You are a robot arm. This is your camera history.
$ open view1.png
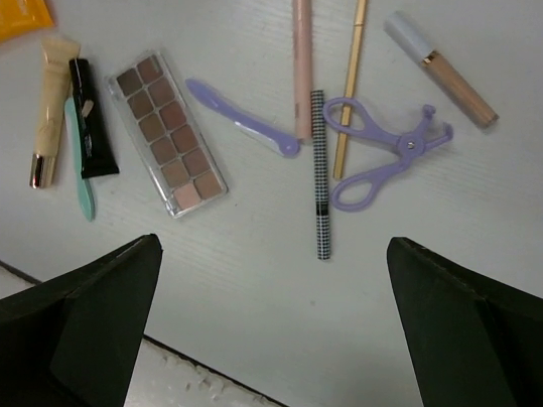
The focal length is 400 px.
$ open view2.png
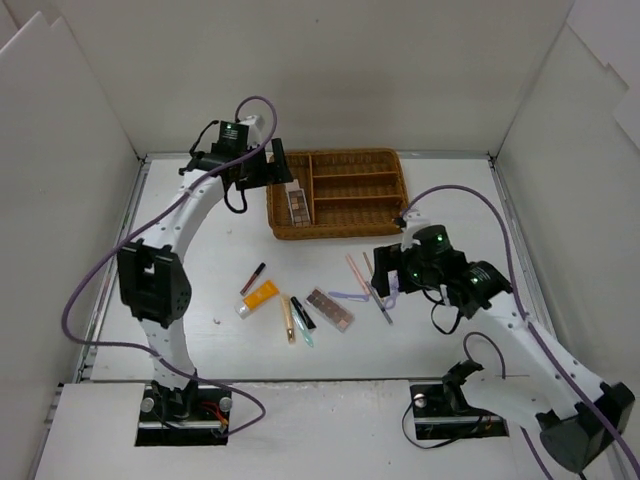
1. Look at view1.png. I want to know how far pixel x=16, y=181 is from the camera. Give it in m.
The z-distance from the camera to pixel x=16, y=181 is 0.356 meters.
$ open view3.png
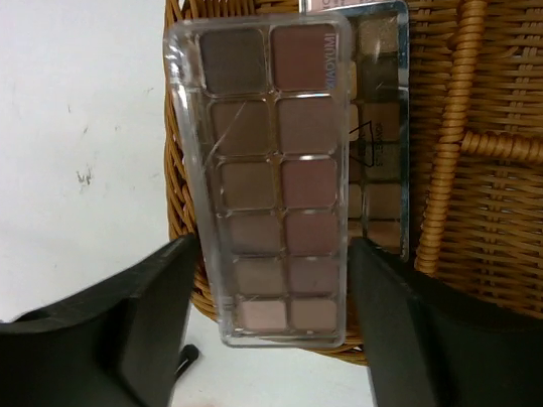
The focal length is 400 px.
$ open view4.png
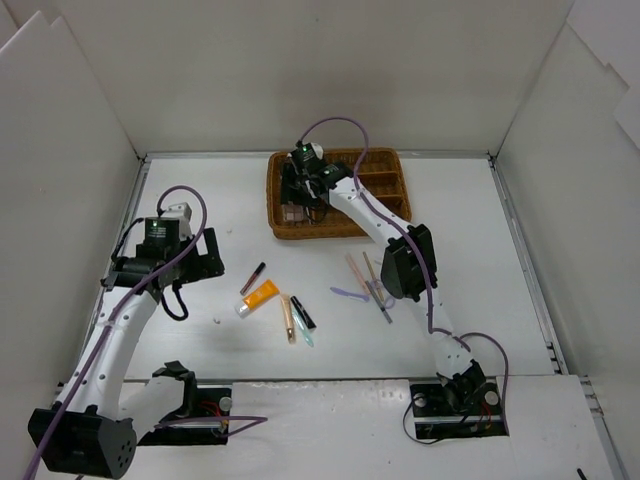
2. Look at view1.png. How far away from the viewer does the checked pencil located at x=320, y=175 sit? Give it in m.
The range from the camera to the checked pencil located at x=320, y=175 is 0.299 meters.
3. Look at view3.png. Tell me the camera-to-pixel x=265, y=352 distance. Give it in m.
The camera is separated from pixel x=265, y=352 by 0.276 meters.
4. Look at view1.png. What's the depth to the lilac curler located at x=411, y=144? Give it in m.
The camera sees the lilac curler located at x=411, y=144 at a depth of 0.277 meters.
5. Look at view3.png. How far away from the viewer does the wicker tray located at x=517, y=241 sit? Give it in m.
From where the picture was taken, the wicker tray located at x=517, y=241 is about 0.201 meters away.
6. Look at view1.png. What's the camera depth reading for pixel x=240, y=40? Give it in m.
Along the camera's viewing axis, pixel x=240, y=40 is 0.303 meters out.
